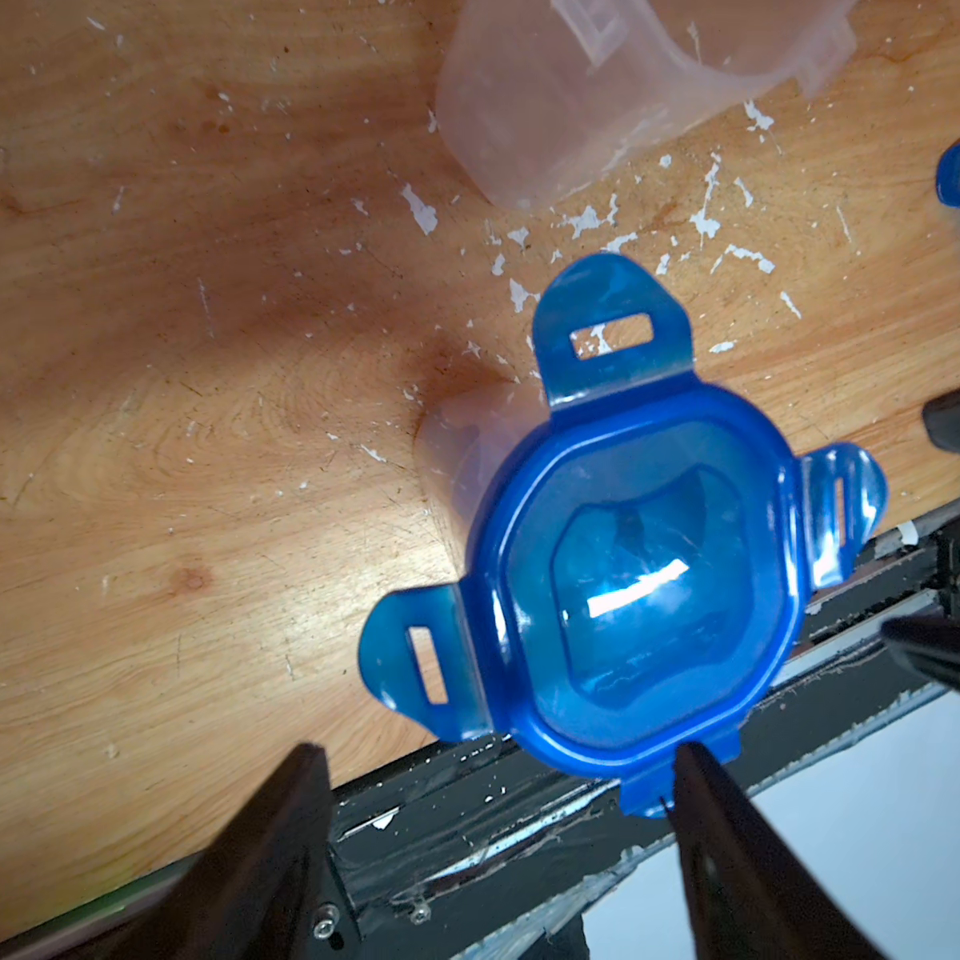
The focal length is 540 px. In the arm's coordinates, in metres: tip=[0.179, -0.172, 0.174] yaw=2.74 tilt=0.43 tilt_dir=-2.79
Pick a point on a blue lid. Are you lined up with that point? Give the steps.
Blue lid: pixel (659, 534)
Spot straight below the gripper: (477, 718)
Gap right in the picture ≈ 0.039 m
Gap up in the picture ≈ 0.033 m
Picture right, in the arm's axes = (cos(yaw), sin(yaw)) = (cos(2.74), sin(2.74)) = (-0.920, 0.391)
Picture up, in the arm's axes = (-sin(yaw), cos(yaw)) = (-0.391, -0.920)
Move = gap right × picture right + gap up × picture up = 0.039 × (-0.920, 0.391) + 0.033 × (-0.391, -0.920) = (-0.049, -0.015) m
New position = tip + move = (0.179, -0.172) + (-0.049, -0.015) = (0.130, -0.187) m
Length of the move = √((-0.049)² + (-0.015)²) = 0.051 m
Lined up (within 0.02 m)? 0.051 ≥ 0.02, so no
